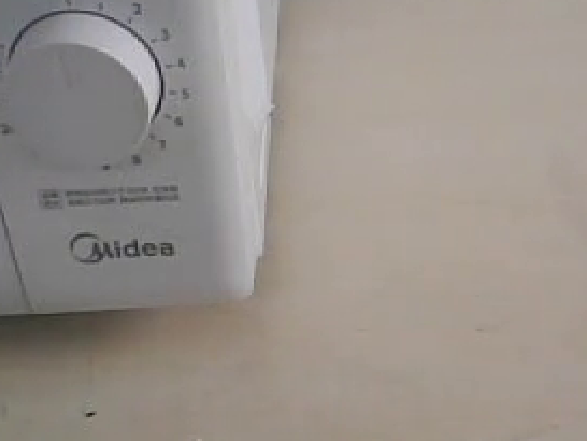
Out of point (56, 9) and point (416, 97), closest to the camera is point (56, 9).
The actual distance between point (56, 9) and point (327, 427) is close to 0.162 meters.
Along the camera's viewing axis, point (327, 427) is 0.367 meters out.
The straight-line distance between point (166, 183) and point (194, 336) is 0.076 meters.
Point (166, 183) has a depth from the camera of 0.364 meters.
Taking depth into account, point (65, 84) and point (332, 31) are 0.332 meters apart.
